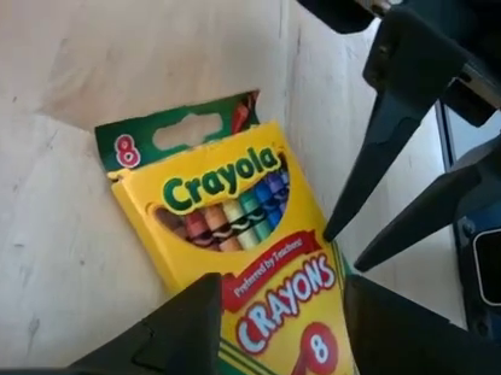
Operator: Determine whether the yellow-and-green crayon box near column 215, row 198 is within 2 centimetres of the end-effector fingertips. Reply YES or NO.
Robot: NO
